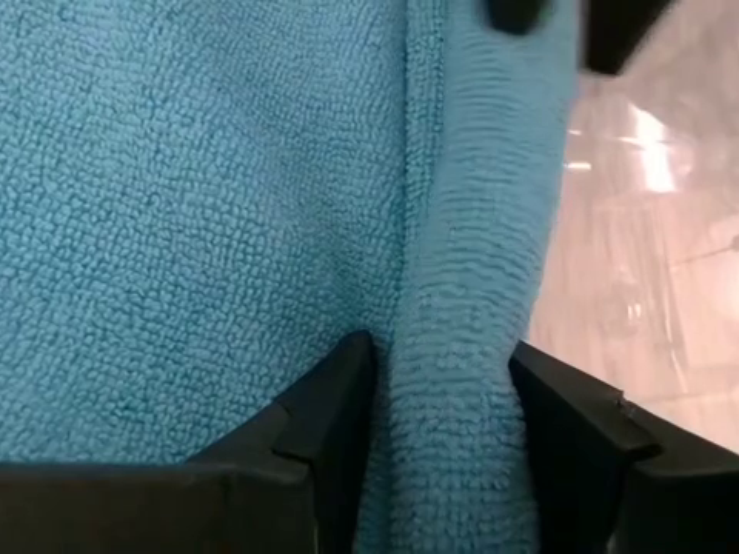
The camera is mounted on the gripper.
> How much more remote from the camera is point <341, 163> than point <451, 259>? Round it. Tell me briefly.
By about 3cm.
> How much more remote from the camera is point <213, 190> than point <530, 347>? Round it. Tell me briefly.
By about 2cm.
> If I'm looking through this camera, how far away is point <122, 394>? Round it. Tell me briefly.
Close to 10cm.
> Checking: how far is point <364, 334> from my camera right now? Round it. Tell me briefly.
I'd say 10cm.
